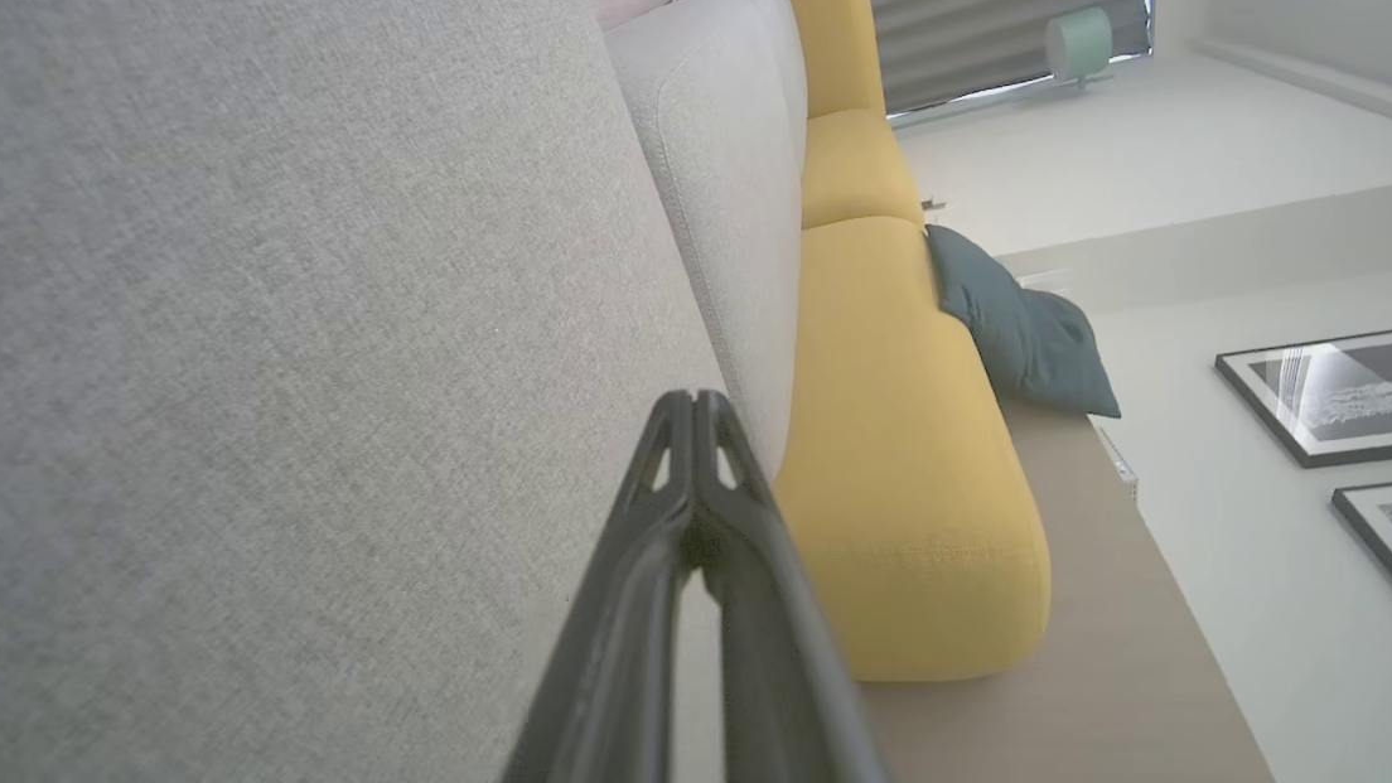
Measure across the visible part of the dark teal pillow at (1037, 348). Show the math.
True span ≈ 46.2 cm
Edge pixels: (963, 236), (1081, 415)
Span in pixels = √((1081 - 963)² + (415 - 236)²) = 214 px
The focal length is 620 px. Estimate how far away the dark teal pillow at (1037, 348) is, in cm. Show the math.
Distance from the camera = focal length × true span / span in pixels = 620 × 46.2 / 214 = 133.9 cm
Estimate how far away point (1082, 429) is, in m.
1.225
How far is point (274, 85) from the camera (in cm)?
14.5
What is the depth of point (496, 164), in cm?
22.5
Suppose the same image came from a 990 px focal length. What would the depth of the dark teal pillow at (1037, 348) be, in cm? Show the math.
Distance from the camera = focal length × true span / span in pixels = 990 × 46.2 / 214 = 213.7 cm
